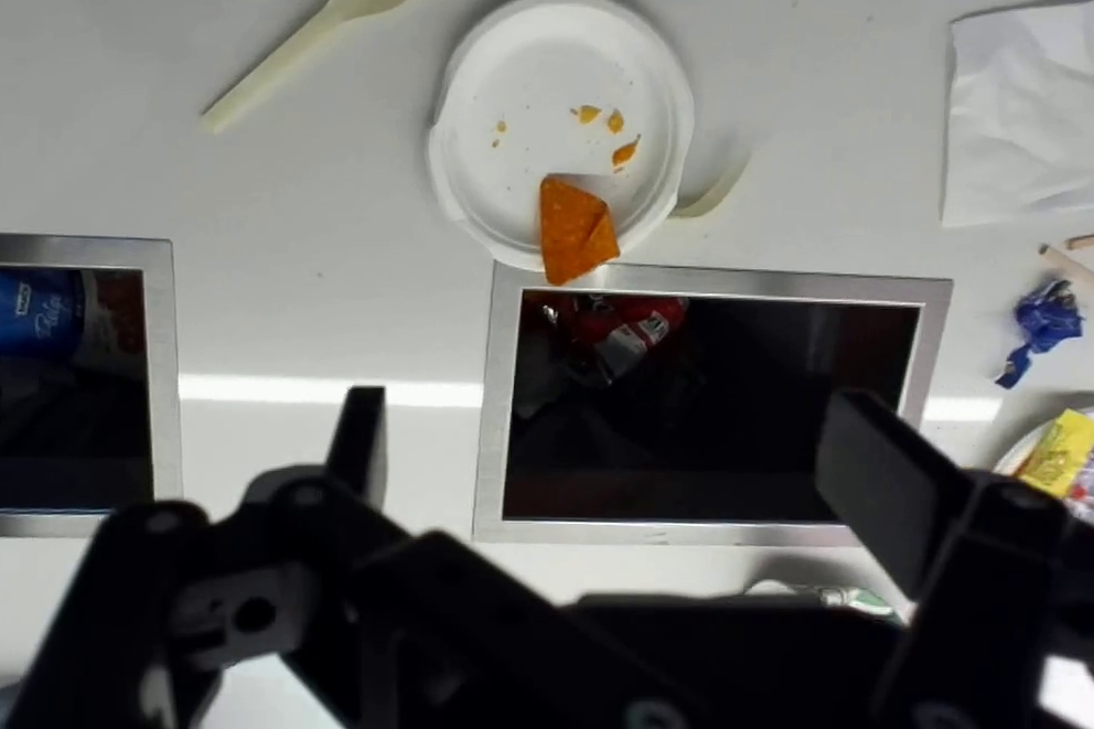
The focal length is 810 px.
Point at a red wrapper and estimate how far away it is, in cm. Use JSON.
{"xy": [631, 333], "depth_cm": 73.6}
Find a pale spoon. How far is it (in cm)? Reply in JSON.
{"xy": [288, 50], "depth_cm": 42.7}
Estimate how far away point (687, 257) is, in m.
0.482
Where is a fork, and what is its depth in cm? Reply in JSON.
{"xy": [715, 193], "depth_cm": 46.7}
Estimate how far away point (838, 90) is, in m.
0.462
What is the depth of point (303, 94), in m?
0.437
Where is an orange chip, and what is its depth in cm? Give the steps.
Position in the image: (576, 232)
Opposite edges: (563, 177), (585, 274)
Size in the image = √((585 - 563)² + (274 - 177)²) = 99 px
True size ≈ 5.6 cm
Distance = focal length · true size / size in the image = 810 · 5.6 / 99 = 45.8 cm
